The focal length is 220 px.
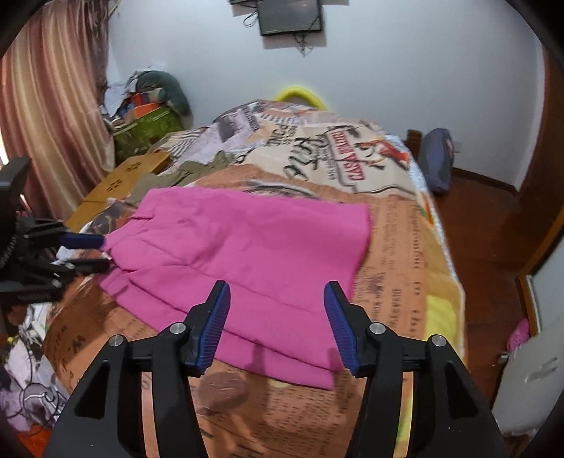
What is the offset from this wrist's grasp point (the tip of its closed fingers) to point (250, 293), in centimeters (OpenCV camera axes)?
(-2.7, 2.5, 9.0)

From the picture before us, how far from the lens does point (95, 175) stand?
49.76 inches

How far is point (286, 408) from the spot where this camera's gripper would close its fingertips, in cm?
10.6

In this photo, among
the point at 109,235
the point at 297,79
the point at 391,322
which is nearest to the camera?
the point at 391,322

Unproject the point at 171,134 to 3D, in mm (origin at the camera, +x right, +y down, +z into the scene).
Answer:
(-607, -582, 1079)

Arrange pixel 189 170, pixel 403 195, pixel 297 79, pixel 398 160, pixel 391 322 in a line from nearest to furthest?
1. pixel 391 322
2. pixel 403 195
3. pixel 398 160
4. pixel 189 170
5. pixel 297 79

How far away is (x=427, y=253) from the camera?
0.28 m

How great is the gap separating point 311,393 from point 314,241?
176 millimetres

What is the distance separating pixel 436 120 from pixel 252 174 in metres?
1.53

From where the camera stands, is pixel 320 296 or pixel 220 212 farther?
pixel 220 212

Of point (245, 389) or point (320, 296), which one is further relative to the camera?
point (320, 296)

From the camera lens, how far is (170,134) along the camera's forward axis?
42.89 inches

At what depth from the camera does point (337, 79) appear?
1131 mm

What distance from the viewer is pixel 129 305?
180mm

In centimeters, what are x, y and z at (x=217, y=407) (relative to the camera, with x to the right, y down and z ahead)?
(-4.5, 13.3, 12.4)

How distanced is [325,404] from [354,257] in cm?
17.9

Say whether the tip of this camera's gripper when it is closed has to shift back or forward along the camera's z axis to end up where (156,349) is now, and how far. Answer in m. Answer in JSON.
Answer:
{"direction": "back", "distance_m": 0.069}

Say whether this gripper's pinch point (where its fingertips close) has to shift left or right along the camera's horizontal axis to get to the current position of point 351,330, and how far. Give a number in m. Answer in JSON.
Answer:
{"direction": "right", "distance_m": 0.028}

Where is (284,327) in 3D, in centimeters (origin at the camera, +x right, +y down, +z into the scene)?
(0.9, 8.9, 19.5)

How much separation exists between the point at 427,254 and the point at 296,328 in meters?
0.24

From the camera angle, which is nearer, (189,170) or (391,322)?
(391,322)

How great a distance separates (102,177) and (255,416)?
193.3 centimetres

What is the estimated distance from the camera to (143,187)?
0.54 metres

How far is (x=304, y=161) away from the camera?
461 mm

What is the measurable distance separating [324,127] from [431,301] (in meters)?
0.57

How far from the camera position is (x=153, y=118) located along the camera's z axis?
1.31m

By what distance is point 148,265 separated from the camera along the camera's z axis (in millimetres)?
207
